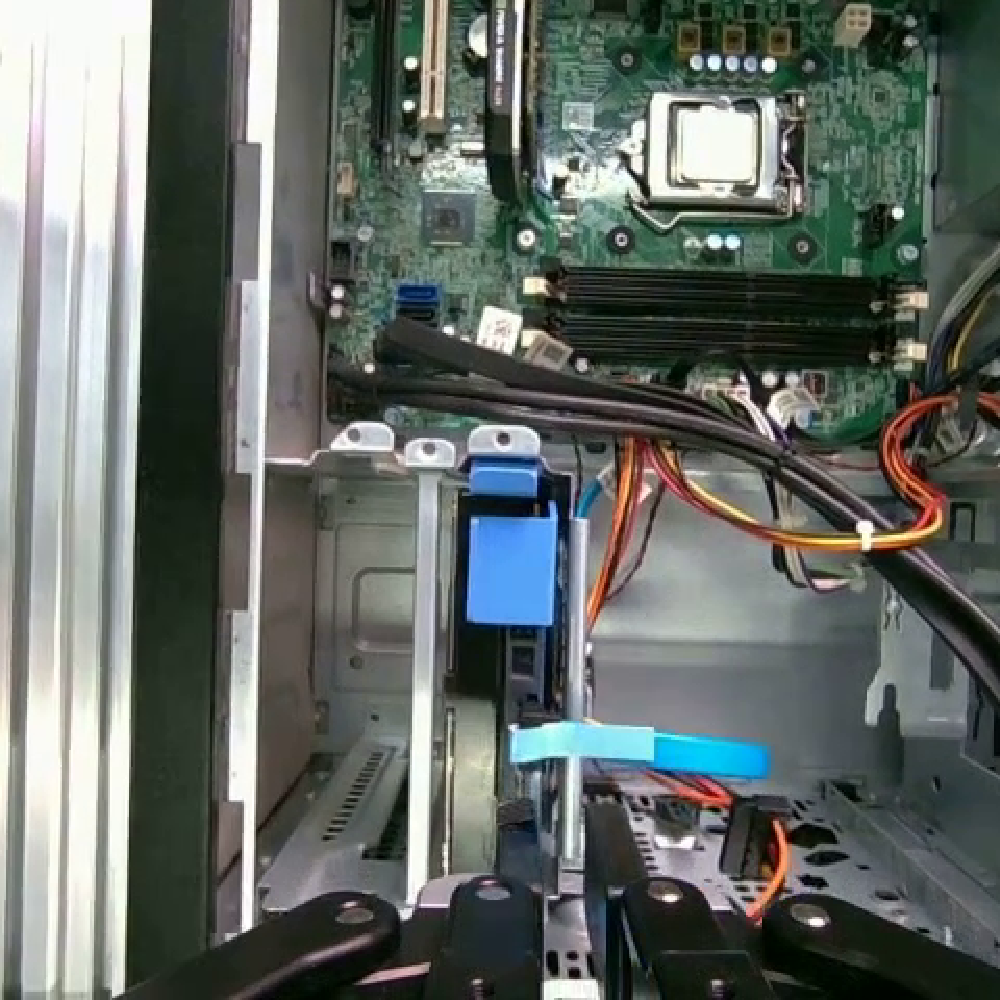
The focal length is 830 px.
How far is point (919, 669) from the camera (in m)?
0.298
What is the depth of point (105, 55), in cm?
35.5
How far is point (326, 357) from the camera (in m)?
0.341
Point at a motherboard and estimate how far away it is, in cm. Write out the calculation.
Pixel: (611, 188)
Opposite edges: (331, 199), (924, 221)
Span in the image = sqrt((924 - 331)**2 + (221 - 199)**2) = 593 px
True span ~ 24.7 cm
Depth = focal length * true span / span in the image = 830 * 24.7 / 593 = 34.6 cm
